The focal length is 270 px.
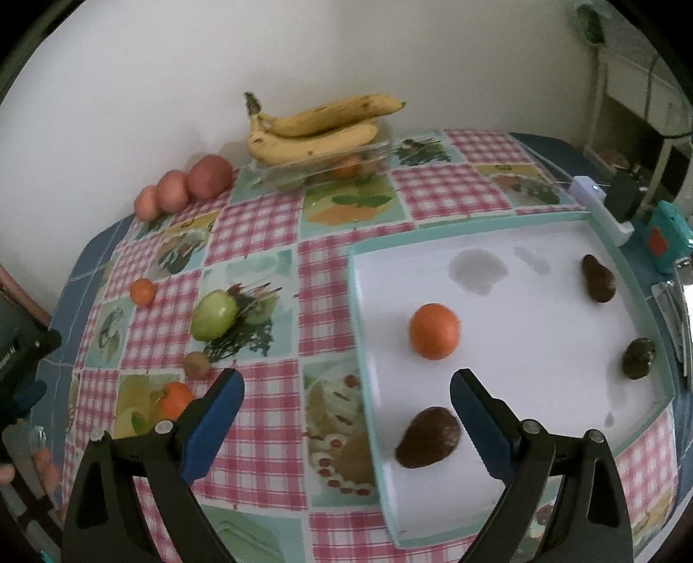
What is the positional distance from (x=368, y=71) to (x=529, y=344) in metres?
0.439

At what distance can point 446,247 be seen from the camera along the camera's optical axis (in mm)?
234

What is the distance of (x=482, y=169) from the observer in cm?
31.0

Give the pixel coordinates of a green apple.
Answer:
[213,314]

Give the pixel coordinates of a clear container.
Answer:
(321, 169)

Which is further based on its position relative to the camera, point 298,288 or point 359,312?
point 298,288

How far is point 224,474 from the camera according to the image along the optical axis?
165mm

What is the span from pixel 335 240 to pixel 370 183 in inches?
4.31

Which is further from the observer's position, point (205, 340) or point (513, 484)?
point (205, 340)

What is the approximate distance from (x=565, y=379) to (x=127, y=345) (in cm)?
47.1

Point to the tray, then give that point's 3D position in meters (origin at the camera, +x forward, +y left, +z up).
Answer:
[477, 232], at (0.223, -0.124, 0.061)

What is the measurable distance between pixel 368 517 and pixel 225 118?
566mm

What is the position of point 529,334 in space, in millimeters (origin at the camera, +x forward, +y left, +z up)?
(180, -153, -30)

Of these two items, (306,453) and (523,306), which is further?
(523,306)

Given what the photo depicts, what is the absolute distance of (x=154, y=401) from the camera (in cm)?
20.9

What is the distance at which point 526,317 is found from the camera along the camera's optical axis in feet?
0.616

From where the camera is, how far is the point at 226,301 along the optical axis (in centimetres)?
22.2

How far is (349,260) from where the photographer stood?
0.213 m

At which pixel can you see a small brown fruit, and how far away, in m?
[197,363], 0.202 m

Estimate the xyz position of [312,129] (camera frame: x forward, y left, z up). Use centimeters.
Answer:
(29.9, 4.3, 22.1)

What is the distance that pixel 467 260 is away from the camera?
0.227 meters
